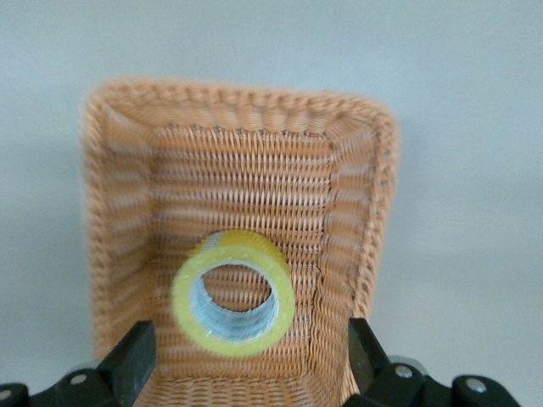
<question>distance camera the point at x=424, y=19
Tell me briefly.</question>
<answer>0.282m or so.</answer>
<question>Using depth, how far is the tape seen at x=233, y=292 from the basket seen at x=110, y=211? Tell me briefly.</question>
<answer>Close to 0.143m.</answer>
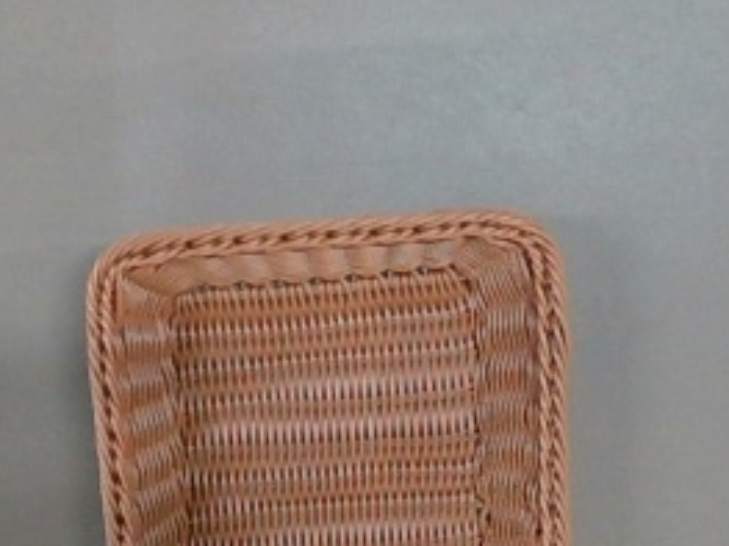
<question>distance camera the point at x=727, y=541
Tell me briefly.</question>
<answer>0.620m or so.</answer>
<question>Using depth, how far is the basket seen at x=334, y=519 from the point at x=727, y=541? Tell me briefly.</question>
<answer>Close to 0.228m.</answer>
